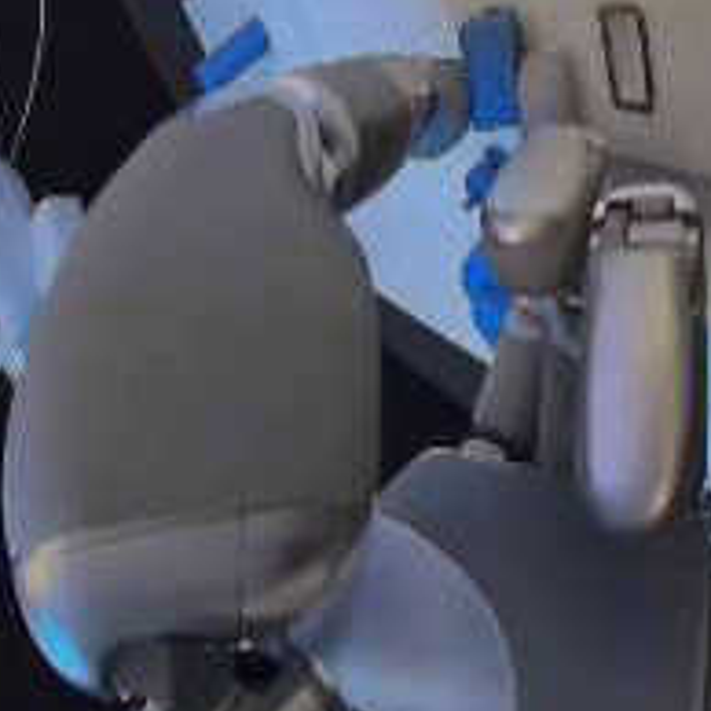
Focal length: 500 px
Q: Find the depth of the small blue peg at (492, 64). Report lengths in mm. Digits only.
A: 110
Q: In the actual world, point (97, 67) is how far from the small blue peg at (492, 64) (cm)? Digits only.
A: 56.5
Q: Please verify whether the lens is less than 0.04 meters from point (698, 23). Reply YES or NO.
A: NO
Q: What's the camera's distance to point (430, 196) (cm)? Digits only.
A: 21.9
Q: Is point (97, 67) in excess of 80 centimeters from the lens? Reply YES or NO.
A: NO
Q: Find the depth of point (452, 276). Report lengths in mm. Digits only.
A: 259
